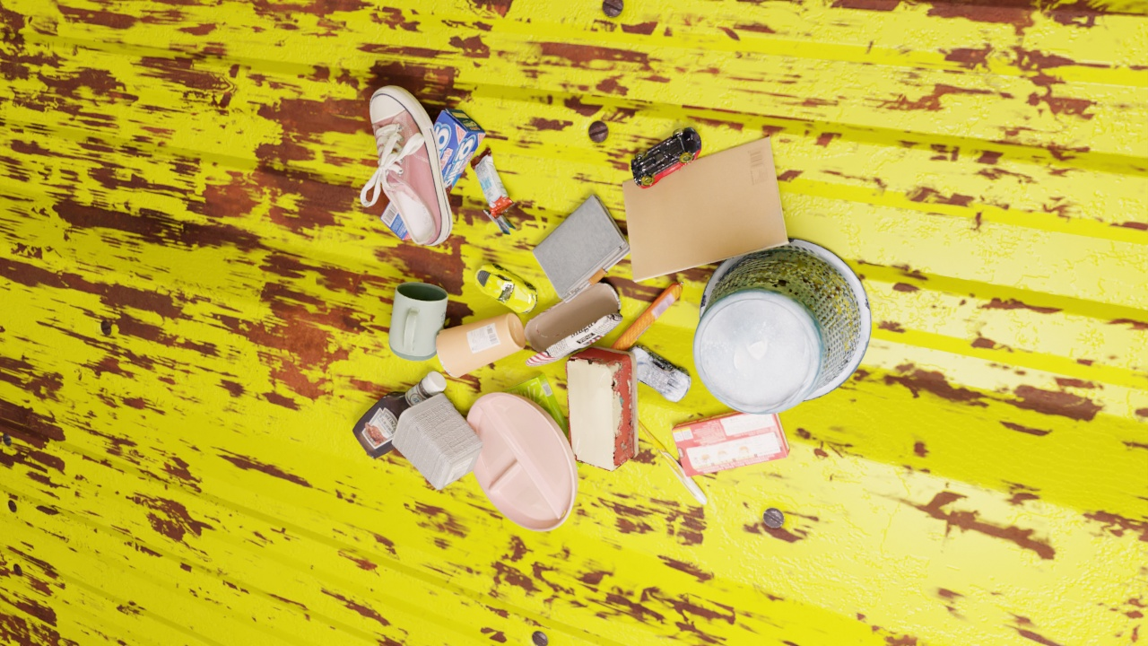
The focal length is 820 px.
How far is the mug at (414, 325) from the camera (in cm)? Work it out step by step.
Opposite edges: (417, 281), (417, 360)
True span ~ 12.3 cm
Span in pixels = 360 - 281 = 79 px
Depth = focal length * true span / span in pixels = 820 * 12.3 / 79 = 127.7 cm
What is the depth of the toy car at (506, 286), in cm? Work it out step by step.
Opposite edges: (477, 269), (535, 305)
True span ~ 10.4 cm
Span in pixels = sqrt((535 - 477)**2 + (305 - 269)**2) = 68 px
Depth = focal length * true span / span in pixels = 820 * 10.4 / 68 = 125.4 cm
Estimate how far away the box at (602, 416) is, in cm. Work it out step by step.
Opposite edges: (601, 348), (606, 470)
True span ~ 17.5 cm
Span in pixels = sqrt((606 - 601)**2 + (470 - 348)**2) = 122 px
Depth = focal length * true span / span in pixels = 820 * 17.5 / 122 = 117.6 cm
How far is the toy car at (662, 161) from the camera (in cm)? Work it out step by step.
Opposite edges: (633, 177), (699, 135)
True span ~ 10.6 cm
Span in pixels = sqrt((699 - 633)**2 + (177 - 135)**2) = 78 px
Depth = focal length * true span / span in pixels = 820 * 10.6 / 78 = 111.4 cm
